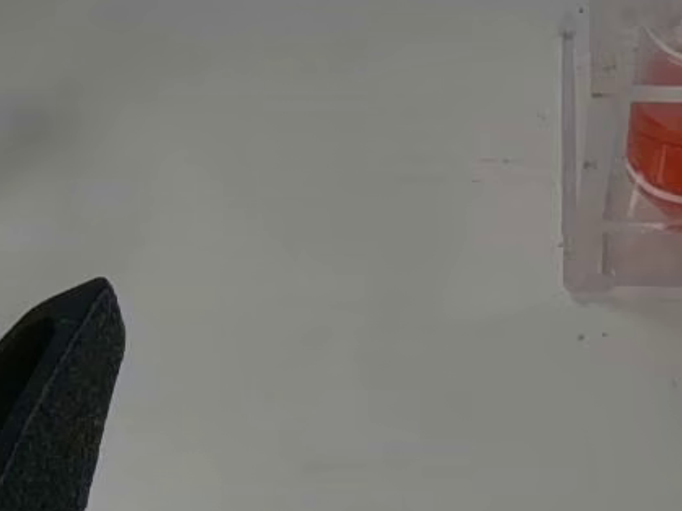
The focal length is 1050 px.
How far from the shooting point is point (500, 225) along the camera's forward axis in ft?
0.906

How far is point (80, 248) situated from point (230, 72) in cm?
6.7

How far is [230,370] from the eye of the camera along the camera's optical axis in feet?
0.876

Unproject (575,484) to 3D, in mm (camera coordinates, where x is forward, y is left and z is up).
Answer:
(238, -55, -53)

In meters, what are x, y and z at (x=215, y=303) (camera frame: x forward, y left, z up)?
(0.276, 0.031, -0.013)

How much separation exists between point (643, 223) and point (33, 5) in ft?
0.639

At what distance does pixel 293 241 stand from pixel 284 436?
5.4 centimetres

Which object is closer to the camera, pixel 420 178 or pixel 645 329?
pixel 645 329

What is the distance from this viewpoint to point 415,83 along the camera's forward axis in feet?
0.993

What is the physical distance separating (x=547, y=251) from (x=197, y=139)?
103 millimetres

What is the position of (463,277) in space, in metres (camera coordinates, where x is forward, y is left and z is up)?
(0.270, -0.032, -0.006)

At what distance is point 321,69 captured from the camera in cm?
30.9

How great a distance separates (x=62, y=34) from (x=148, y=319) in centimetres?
10.1

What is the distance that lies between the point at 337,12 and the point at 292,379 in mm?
118

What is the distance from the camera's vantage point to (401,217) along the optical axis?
0.282 metres

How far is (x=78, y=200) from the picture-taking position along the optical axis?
0.297 meters

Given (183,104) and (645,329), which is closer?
(645,329)

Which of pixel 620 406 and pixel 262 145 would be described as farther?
pixel 262 145

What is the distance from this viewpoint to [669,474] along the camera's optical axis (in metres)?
0.236

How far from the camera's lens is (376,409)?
0.255m

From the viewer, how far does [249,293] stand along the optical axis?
0.907 ft
